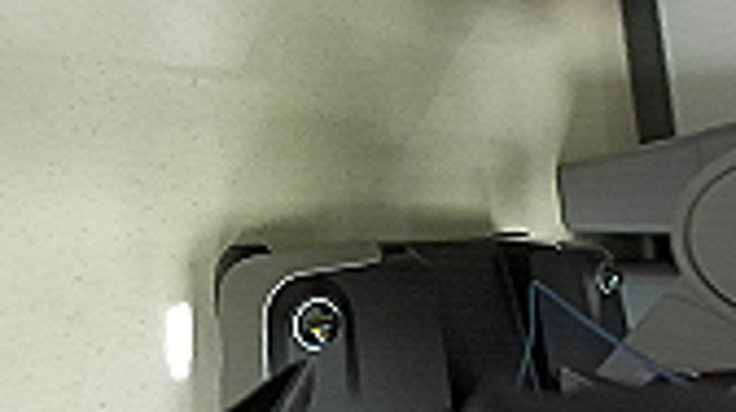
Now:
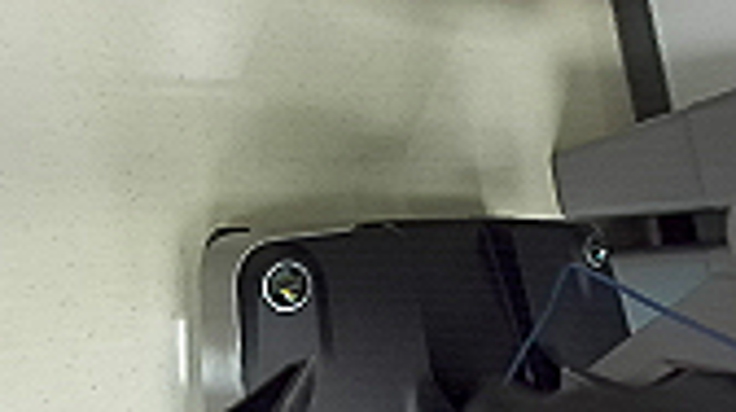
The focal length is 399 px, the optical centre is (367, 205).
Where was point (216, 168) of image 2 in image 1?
[229, 179]
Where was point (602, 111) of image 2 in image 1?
[606, 123]
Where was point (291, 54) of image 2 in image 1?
[306, 59]
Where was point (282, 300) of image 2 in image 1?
[313, 339]
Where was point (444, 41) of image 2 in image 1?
[459, 48]
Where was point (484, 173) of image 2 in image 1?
[491, 184]
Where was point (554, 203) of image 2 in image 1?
[558, 217]
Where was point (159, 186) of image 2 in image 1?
[170, 197]
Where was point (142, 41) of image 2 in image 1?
[153, 42]
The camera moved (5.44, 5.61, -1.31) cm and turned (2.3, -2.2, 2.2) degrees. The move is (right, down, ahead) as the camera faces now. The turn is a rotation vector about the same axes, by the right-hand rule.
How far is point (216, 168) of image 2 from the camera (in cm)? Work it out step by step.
In image 1: (229, 179)
Lens distortion: small
Corrected for the turn = (229, 179) rotated by (-2.3, 2.2, -2.2) degrees = (246, 200)
Parallax in y = 200 - 168 = 32 px
Pixels from centre = 200 - 205 = -5 px
Depth = (focal length * move down - pixels from centre * move ahead) / parallax = (399 * 5.61 - (-5) * (-1.31)) / 32 = (2238.39 - 6.55) / 32 = 2231.84 / 32 = 69.7 cm
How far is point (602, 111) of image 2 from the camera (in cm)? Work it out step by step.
In image 1: (606, 123)
Lens distortion: small
Corrected for the turn = (606, 123) rotated by (-2.3, 2.2, -2.2) degrees = (622, 128)
Parallax in x = 622 - 602 = 20 px
Pixels from centre = 622 - 367 = 255 px
Depth = (focal length * move right - pixels from centre * move ahead) / parallax = (399 * 5.44 - 255 * (-1.31)) / 20 = (2170.56 - (-334.05)) / 20 = 2504.61 / 20 = 125.2 cm
